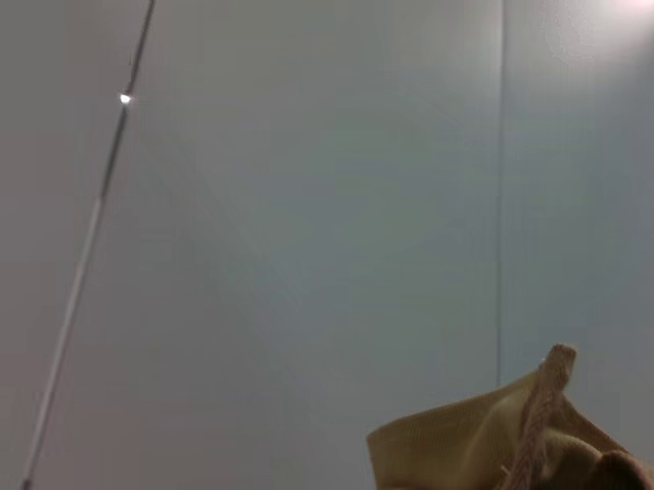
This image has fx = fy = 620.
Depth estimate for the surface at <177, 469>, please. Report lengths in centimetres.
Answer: Its depth is about 51.2 centimetres.
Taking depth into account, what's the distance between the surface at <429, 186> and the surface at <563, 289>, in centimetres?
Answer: 17.5 centimetres or so.
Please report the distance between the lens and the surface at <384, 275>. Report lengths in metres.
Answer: Looks like 0.621 metres.
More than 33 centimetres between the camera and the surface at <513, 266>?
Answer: yep
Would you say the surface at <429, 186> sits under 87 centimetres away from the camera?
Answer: yep
